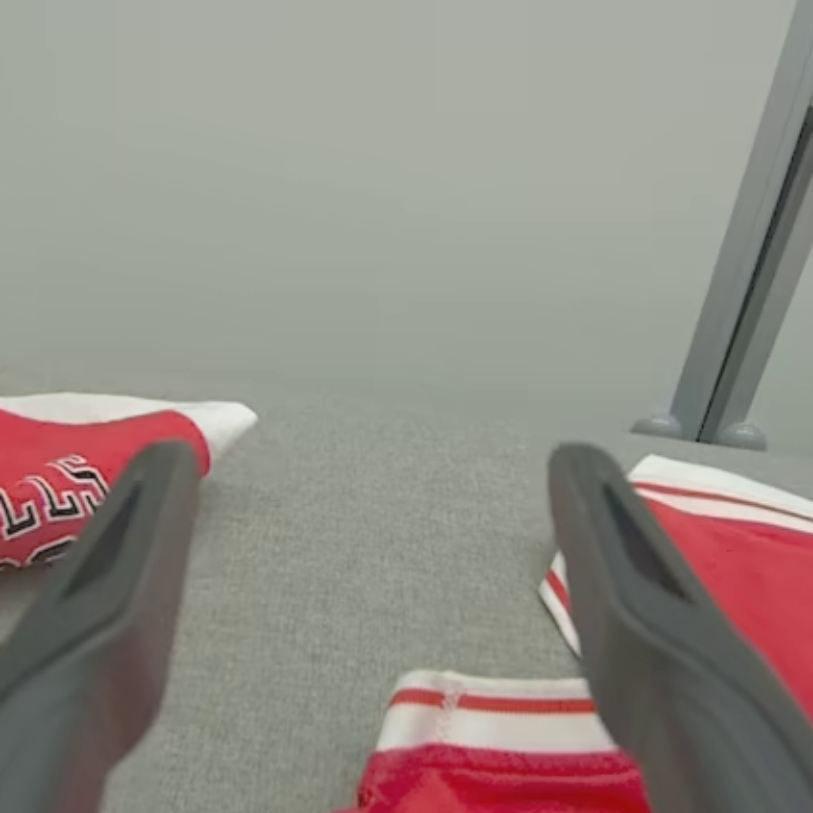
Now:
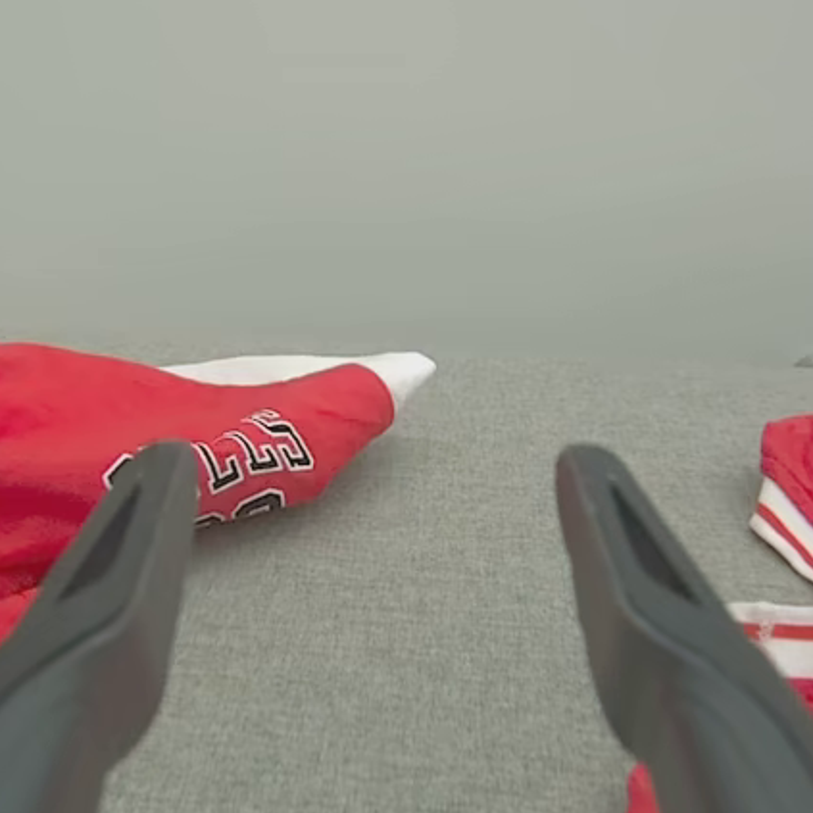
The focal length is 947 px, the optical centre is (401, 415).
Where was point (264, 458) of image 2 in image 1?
[64, 504]
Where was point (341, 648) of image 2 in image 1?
hidden
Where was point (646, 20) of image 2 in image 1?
[512, 87]
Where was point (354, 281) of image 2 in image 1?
[214, 314]
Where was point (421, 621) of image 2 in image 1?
[212, 678]
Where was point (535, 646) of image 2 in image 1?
[322, 707]
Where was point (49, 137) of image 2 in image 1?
out of view
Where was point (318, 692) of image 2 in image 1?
hidden
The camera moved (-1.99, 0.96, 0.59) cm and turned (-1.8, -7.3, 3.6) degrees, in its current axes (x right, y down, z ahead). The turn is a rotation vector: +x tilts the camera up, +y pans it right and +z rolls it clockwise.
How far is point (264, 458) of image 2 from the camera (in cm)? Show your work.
Match in image 1: (64, 504)
Lens distortion: small
Without the rotation = (64, 504) rotated by (1.8, 7.3, -3.6) degrees = (200, 488)
Disparity in x = 200 − 264 = -64 px
Pixels from centre = 200 − 401 = -201 px
Depth = (focal length × move right − pixels from centre × move ahead) / disparity = (947 × (-1.99) − (-201) × 0.59) / (-64) = (-1884.53 − (-118.59)) / (-64) = -1765.94 / (-64) = 27.6 cm
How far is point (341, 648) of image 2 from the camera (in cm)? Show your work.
Match in image 1: hidden, so can't triangulate
Depth ≈ 25.5 cm
